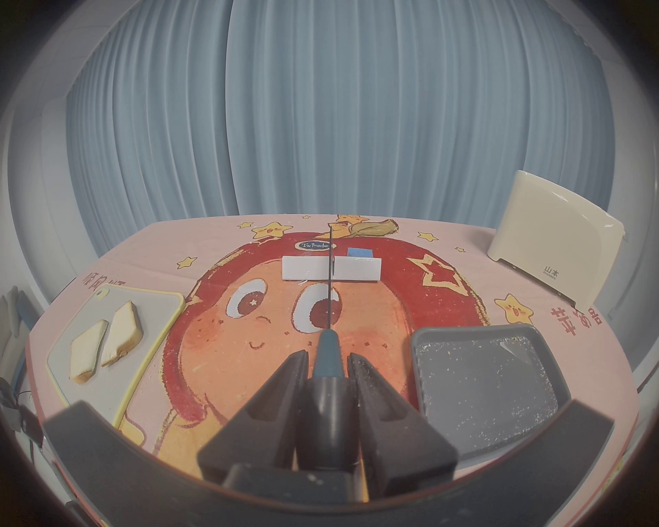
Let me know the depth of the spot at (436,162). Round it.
Approximately 69 centimetres.
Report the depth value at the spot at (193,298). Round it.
That's 18 centimetres.
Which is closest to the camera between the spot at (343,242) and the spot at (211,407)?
the spot at (211,407)
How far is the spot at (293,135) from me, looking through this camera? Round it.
74 centimetres, roughly.
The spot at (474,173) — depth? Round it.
The spot at (474,173) sits about 70 centimetres away.
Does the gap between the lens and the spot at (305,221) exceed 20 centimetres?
yes
